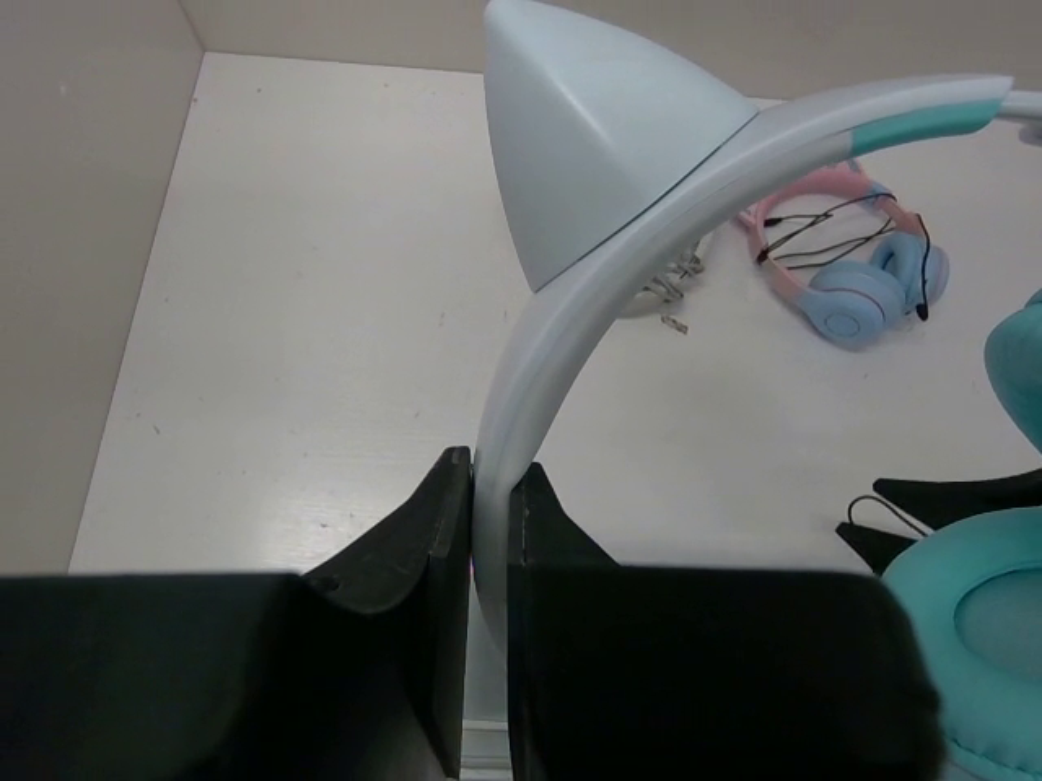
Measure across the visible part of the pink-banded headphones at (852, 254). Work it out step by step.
Actual size ≈ 17.4 cm
Edges: (779, 295), (920, 217)
Size in pixels = √((920 - 779)² + (295 - 217)²) = 161 px
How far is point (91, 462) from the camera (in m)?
0.575
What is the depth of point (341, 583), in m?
0.076
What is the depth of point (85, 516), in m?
0.562
